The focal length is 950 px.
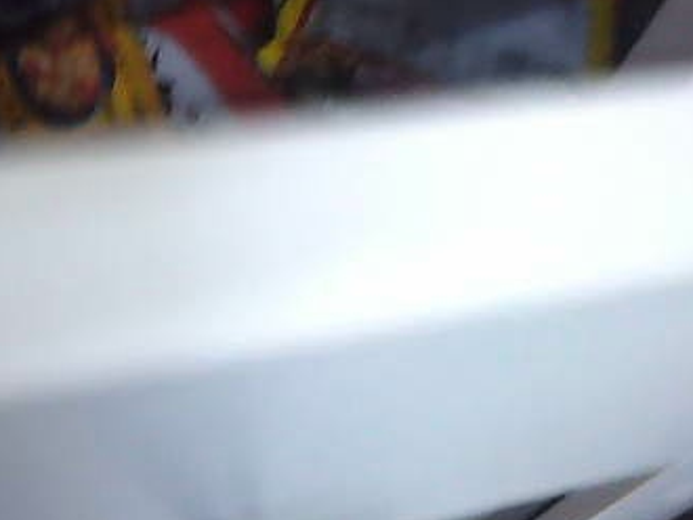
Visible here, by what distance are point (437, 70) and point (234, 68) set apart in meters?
0.10

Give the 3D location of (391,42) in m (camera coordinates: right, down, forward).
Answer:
(0.023, -0.111, 0.481)

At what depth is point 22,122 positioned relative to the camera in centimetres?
43.6

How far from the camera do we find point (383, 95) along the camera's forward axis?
18.78 inches

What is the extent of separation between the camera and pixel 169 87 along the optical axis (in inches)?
18.02

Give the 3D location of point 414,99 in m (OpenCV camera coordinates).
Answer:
(0.034, -0.081, 0.476)

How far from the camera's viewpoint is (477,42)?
1.611 feet

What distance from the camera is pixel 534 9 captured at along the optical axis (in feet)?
1.67

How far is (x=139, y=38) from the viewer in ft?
1.51

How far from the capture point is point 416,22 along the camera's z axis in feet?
1.60

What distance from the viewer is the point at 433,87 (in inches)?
18.78

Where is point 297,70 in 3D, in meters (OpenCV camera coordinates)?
(-0.025, -0.097, 0.482)

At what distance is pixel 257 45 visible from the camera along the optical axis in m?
0.49
